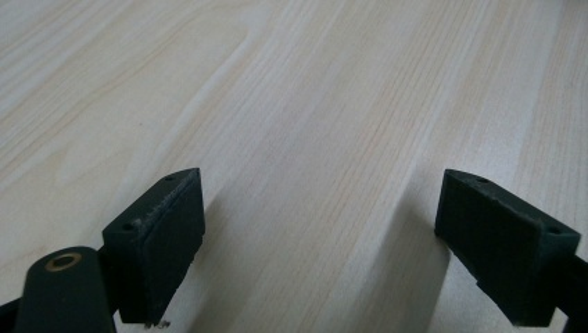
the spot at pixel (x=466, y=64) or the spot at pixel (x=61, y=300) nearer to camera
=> spot at pixel (x=61, y=300)
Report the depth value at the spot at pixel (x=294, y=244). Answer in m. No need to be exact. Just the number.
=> 0.10
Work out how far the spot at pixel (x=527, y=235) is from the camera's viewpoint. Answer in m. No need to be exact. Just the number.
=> 0.06
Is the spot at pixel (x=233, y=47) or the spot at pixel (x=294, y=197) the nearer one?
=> spot at pixel (x=294, y=197)
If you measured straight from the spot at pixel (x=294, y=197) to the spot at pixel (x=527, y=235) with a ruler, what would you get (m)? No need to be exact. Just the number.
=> 0.07
